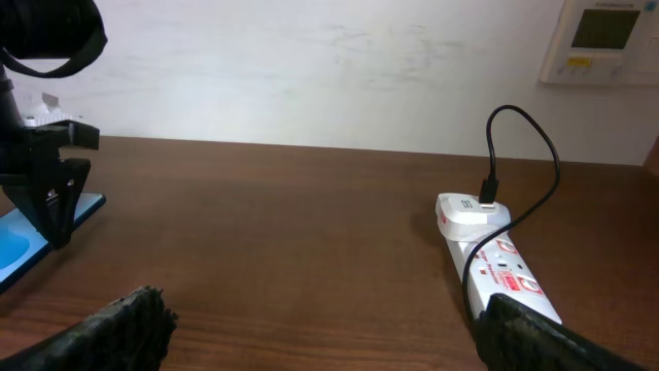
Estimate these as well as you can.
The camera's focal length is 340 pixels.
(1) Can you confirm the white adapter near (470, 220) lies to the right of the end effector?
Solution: Yes
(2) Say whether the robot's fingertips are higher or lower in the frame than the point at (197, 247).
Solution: In the frame, the robot's fingertips appear lower than the point at (197, 247).
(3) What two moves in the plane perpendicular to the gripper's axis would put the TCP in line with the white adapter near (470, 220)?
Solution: The sideways and vertical offset from the gripper's axis to the white adapter near (470, 220) is 147 millimetres right and 105 millimetres down.
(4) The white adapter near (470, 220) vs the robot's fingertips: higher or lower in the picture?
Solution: In the picture, the white adapter near (470, 220) appears higher than the robot's fingertips.
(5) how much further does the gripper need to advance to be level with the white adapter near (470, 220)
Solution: Projected onto the approach axis, the distance from the fingertips to the white adapter near (470, 220) comes to 227 millimetres.
